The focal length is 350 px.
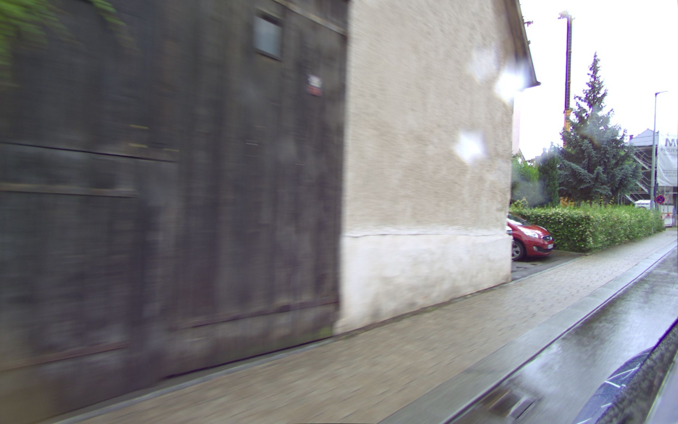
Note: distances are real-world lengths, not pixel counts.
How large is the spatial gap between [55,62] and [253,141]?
1478mm

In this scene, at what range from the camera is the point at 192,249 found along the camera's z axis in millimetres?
2987

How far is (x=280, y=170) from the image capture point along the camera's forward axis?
3534 millimetres

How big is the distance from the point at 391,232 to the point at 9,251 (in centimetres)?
373

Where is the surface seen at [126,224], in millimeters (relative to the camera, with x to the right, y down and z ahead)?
(-1579, 119, 2661)

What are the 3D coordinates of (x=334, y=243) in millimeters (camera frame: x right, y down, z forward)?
(2, 382, 3960)

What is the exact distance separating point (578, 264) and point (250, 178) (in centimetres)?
961

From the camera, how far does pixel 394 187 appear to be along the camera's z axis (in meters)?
4.67

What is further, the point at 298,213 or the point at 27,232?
the point at 298,213

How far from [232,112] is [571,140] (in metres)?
28.3

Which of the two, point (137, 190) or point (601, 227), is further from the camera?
point (601, 227)

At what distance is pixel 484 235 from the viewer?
6.27m

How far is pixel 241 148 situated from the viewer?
325cm

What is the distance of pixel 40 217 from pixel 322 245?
236cm

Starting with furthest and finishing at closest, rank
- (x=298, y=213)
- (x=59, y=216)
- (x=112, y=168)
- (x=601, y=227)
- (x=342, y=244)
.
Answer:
(x=601, y=227), (x=342, y=244), (x=298, y=213), (x=112, y=168), (x=59, y=216)

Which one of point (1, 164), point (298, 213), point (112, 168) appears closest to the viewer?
point (1, 164)

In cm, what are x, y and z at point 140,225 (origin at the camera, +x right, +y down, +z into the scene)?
(-151, 13, 273)

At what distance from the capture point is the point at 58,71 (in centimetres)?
238

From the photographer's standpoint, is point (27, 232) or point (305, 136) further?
point (305, 136)

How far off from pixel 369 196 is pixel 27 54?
10.9ft

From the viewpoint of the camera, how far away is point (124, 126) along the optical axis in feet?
8.69

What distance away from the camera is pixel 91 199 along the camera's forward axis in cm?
253

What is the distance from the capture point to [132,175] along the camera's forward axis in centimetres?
269
